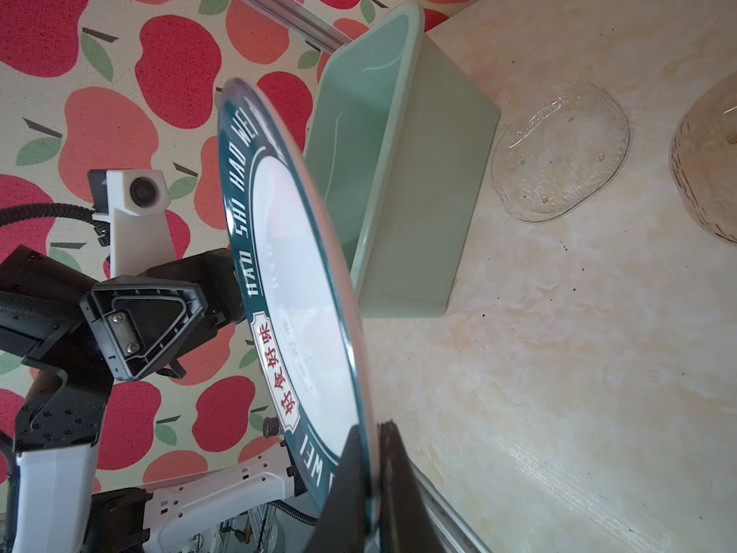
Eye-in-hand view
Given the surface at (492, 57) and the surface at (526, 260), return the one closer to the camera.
surface at (526, 260)
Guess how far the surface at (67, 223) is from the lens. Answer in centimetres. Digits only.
54.3
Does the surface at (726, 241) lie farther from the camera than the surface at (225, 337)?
No
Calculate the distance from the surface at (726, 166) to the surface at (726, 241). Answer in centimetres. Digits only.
6.0
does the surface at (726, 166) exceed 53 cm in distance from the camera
No
